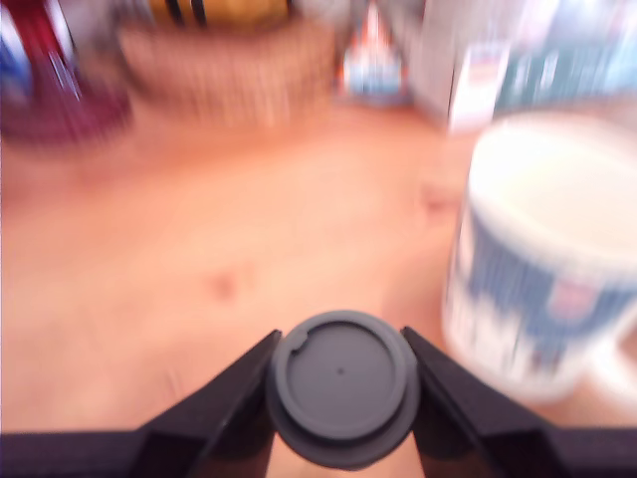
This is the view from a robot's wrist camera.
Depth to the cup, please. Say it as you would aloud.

Fifteen centimetres

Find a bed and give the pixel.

Not in view

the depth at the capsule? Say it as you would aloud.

Ten centimetres

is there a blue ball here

No

